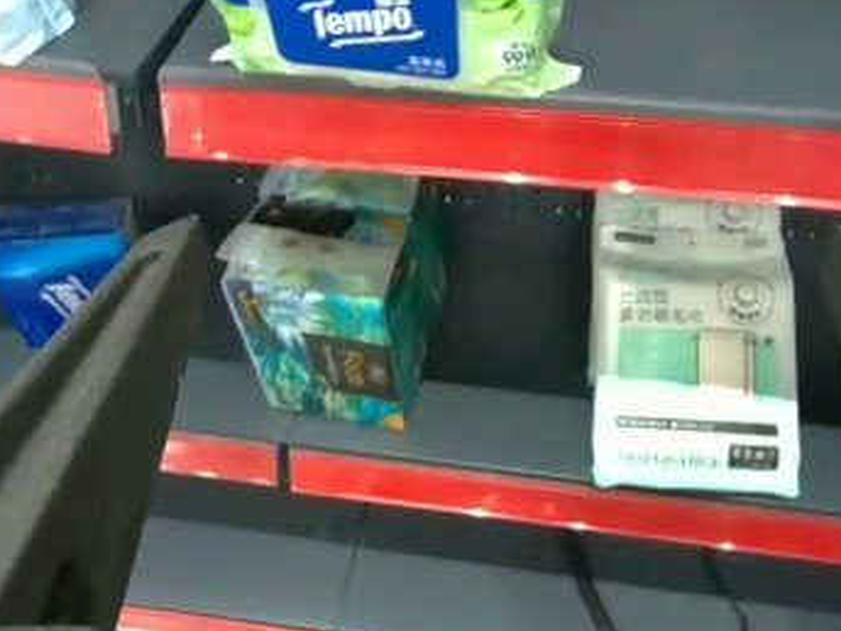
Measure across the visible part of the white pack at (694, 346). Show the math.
Real span ≈ 16.6 cm
Endpoints: (592, 346), (793, 346)
Span in pixels = 793 − 592 = 201 px
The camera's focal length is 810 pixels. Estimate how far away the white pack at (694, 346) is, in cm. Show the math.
Distance from the camera = focal length × real span / span in pixels = 810 × 16.6 / 201 = 66.9 cm
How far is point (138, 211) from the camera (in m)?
0.785
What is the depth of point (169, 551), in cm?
97.4
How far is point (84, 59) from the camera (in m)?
0.423
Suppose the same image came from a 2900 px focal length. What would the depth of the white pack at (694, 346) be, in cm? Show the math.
Distance from the camera = focal length × real span / span in pixels = 2900 × 16.6 / 201 = 239.5 cm
